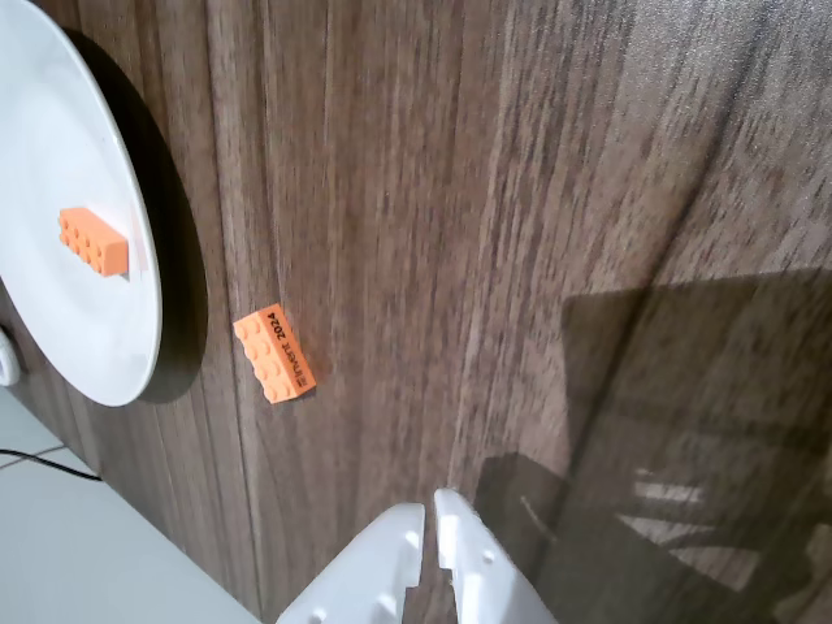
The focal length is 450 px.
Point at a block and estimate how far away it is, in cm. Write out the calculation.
Position in the image: (276, 352)
Edge pixels: (254, 311), (295, 397)
Span in pixels = √((295 - 254)² + (397 - 311)²) = 95 px
True span ≈ 3.5 cm
Depth = focal length · true span / span in pixels = 450 · 3.5 / 95 = 16.6 cm
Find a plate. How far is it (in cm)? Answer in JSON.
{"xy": [65, 117], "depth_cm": 20.6}
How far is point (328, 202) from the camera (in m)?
0.139
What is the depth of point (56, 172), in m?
0.232
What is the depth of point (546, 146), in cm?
9.6
